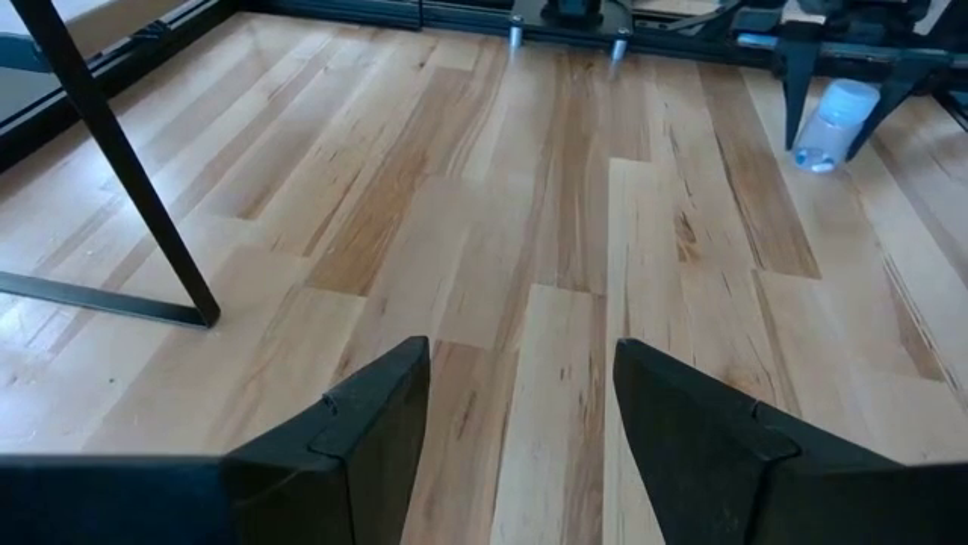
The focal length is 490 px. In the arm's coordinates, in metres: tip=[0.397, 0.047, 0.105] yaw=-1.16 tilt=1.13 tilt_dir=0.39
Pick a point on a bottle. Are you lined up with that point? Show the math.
Bottle: pixel (835, 123)
Going straight down, the gripper lands at: (502, 534)
Gap right in the image ≈ 0.248 m
Gap up in the image ≈ 0.265 m
Image right, in the arm's axes = (cos(yaw), sin(yaw)) = (cos(-1.16), sin(-1.16)) = (0.399, -0.917)
Image up, in the arm's axes = (-sin(yaw), cos(yaw)) = (0.917, 0.399)
Move = gap right × image right + gap up × image up = 0.248 × (0.399, -0.917) + 0.265 × (0.917, 0.399) = (0.342, -0.122) m
New position = tip + move = (0.397, 0.047) + (0.342, -0.122) = (0.739, -0.075) m
Distance to move = √(0.342² + (-0.122)²) = 0.363 m
Lined up (within 0.02 m)? 0.363 ≥ 0.02, so no
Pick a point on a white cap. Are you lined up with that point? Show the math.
White cap: pixel (852, 97)
Going straight down, the gripper lands at: (502, 534)
Gap right in the image ≈ 0.252 m
Gap up in the image ≈ 0.270 m
Image right, in the arm's axes = (cos(yaw), sin(yaw)) = (cos(-1.16), sin(-1.16)) = (0.399, -0.917)
Image up, in the arm's axes = (-sin(yaw), cos(yaw)) = (0.917, 0.399)
Move = gap right × image right + gap up × image up = 0.252 × (0.399, -0.917) + 0.270 × (0.917, 0.399) = (0.348, -0.123) m
New position = tip + move = (0.397, 0.047) + (0.348, -0.123) = (0.745, -0.076) m
Distance to move = √(0.348² + (-0.123)²) = 0.369 m
Lined up (within 0.02 m)? 0.369 ≥ 0.02, so no
